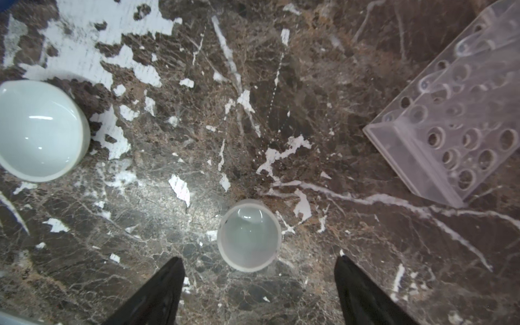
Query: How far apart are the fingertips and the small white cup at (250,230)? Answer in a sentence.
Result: The straight-line distance between the gripper tips and the small white cup at (250,230) is 6.3 cm.
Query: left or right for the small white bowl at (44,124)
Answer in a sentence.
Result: With the gripper as reference, the small white bowl at (44,124) sits to the left.
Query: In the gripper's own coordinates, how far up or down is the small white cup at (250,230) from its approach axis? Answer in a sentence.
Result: For the arm to point straight at the small white cup at (250,230), its up/down shift in gripper coordinates is 3.2 cm down.
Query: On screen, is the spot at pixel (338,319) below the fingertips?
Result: Yes.
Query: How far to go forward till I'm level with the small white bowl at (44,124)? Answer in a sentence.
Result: The approach-axis offset between the TCP and the small white bowl at (44,124) is 6.9 cm.
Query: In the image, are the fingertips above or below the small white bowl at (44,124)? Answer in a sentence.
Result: In the image, the fingertips are below the small white bowl at (44,124).
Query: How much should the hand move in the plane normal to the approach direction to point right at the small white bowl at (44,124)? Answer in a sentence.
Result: The in-plane displacement from the gripper axis to the small white bowl at (44,124) amounts to 15.3 cm left and 5.2 cm up.
